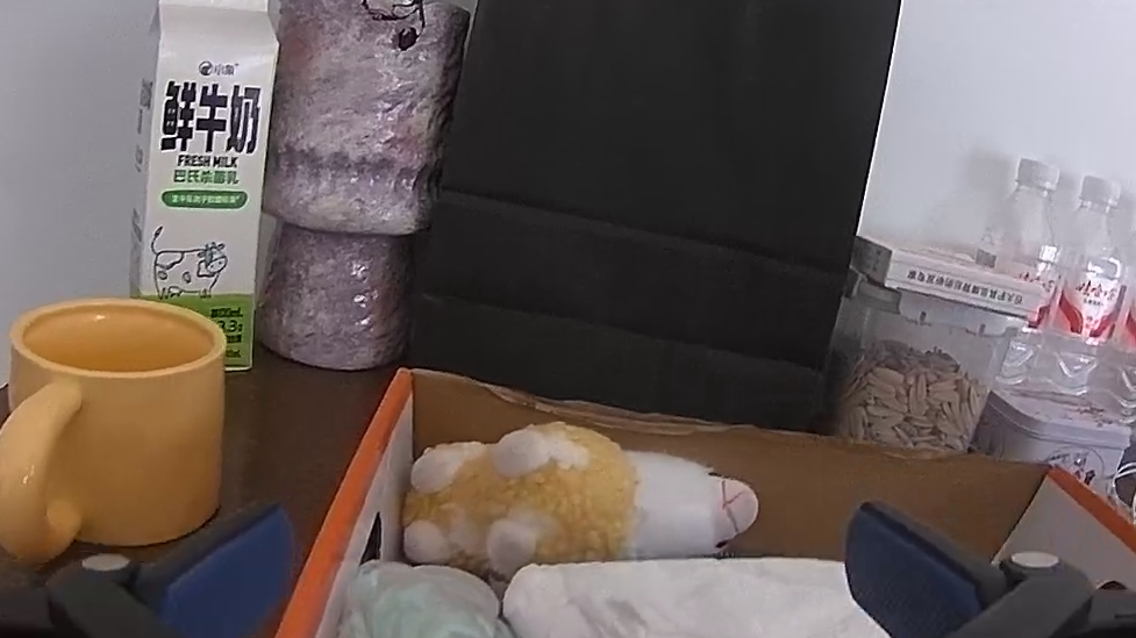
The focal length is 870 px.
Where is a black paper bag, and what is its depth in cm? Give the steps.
Location: (658, 149)
Endpoints: (466, 53), (874, 143)
Span in pixels = √((874 - 466)² + (143 - 53)²) = 418 px
Physical span ≈ 25.1 cm
Distance from the camera = focal length · physical span / span in pixels = 870 · 25.1 / 418 = 52.2 cm
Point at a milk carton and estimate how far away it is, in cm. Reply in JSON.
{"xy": [199, 172], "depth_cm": 46.4}
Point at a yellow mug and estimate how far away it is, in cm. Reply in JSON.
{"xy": [112, 422], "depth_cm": 29.0}
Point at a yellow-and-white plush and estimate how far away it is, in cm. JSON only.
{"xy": [565, 492], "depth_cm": 29.1}
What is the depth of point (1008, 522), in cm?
39.8
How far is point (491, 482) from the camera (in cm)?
30.5
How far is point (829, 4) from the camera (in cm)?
48.4
